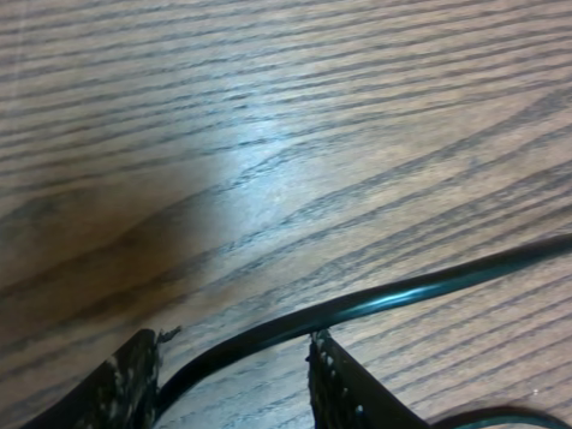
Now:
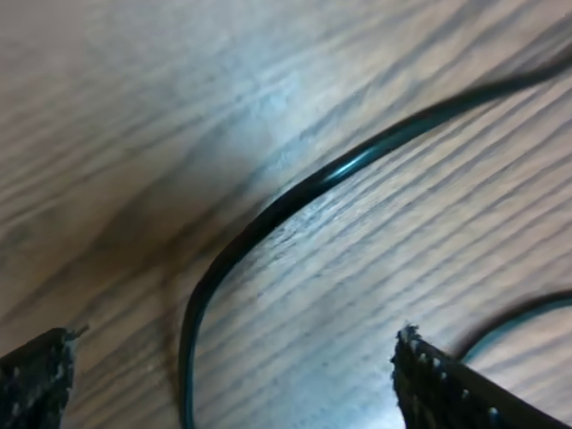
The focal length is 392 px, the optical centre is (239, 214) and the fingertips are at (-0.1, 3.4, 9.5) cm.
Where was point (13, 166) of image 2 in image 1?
[55, 133]
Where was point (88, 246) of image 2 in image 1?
[114, 240]
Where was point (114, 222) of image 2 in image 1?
[147, 223]
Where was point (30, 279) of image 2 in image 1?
[37, 260]
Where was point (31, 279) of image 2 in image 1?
[39, 260]
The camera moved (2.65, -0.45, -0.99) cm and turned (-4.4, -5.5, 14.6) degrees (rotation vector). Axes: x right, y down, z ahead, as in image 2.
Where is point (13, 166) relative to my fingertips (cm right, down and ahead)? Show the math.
In image 1: (55, 133)
Lens distortion: small
With the camera's turn undone = (55, 133) rotated by (4.4, 5.5, -14.6) degrees = (79, 149)
Shift in x = 79 - 13 = 66 px
Pixels from centre = 79 - 239 = -160 px
Depth = (focal length · move right - pixels from centre · move ahead) / shift = (392 · 2.65 - (-160) · (-0.99)) / 66 = (1038.8 - 158.4) / 66 = 880.4 / 66 = 13.3 cm
Right of the camera = (x - centre x) · depth / focal length = (13 - 239) · 13.3 / 392 = -7.7 cm
Down from the camera = (y - centre y) · depth / focal length = (166 - 214) · 13.3 / 392 = -1.6 cm
Offset = (right, down, depth) - fingertips = (-7.7, -1.6, 13.3) - (-0.1, 3.4, 9.5) = (-7.6, -5.0, 3.8) cm
Is that point where the fingertips would close? no
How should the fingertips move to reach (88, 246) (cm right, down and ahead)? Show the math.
In image 1: (114, 240)
Lens distortion: small
With the camera's turn undone = (114, 240) rotated by (4.4, 5.5, -14.6) degrees = (161, 235)
Shift in x = 161 - 88 = 73 px
Pixels from centre = 161 - 239 = -78 px
Depth = (focal length · move right - pixels from centre · move ahead) / shift = (392 · 2.65 - (-78) · (-0.99)) / 73 = (1038.8 - 77.22) / 73 = 961.58 / 73 = 13.2 cm
Right of the camera = (x - centre x) · depth / focal length = (88 - 239) · 13.2 / 392 = -5.1 cm
Down from the camera = (y - centre y) · depth / focal length = (246 - 214) · 13.2 / 392 = 1.1 cm
Offset = (right, down, depth) - fingertips = (-5.1, 1.1, 13.2) - (-0.1, 3.4, 9.5) = (-5.0, -2.3, 3.7) cm
Is that point where the fingertips would close? no
